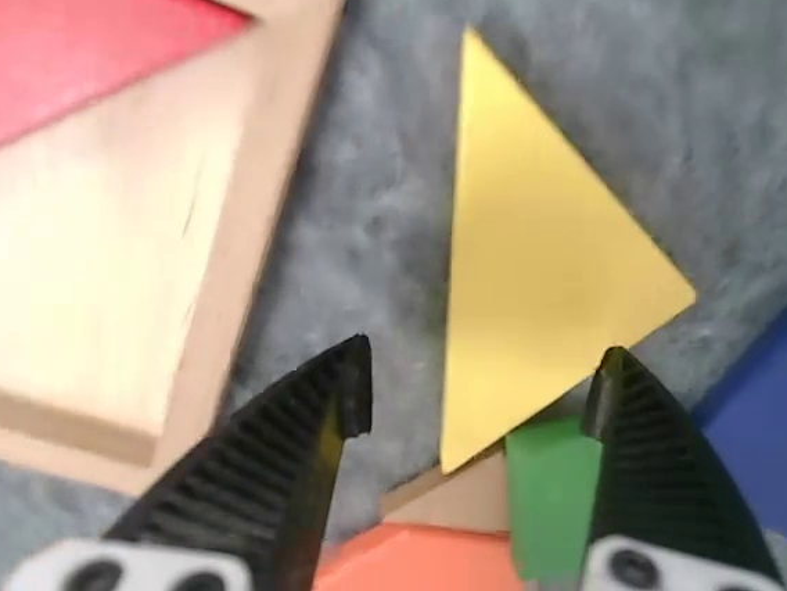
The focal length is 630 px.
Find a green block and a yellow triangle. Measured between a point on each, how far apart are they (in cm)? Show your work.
Green block: pixel (553, 461), depth ≈ 13.9 cm
Yellow triangle: pixel (560, 279), depth ≈ 12.6 cm
Gap in the image plane ≈ 4.1 cm
Depth gap = 13.9 - 12.6 = 1.3 cm
Total distance = sqrt(gap in the image plane^2 + depth gap^2) = sqrt(4.1^2 + 1.3^2) = 4.3 cm
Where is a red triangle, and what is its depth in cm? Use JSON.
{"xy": [67, 24], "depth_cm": 10.2}
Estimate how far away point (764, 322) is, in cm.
13.5
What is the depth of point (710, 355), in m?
0.139
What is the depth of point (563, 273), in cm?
12.6
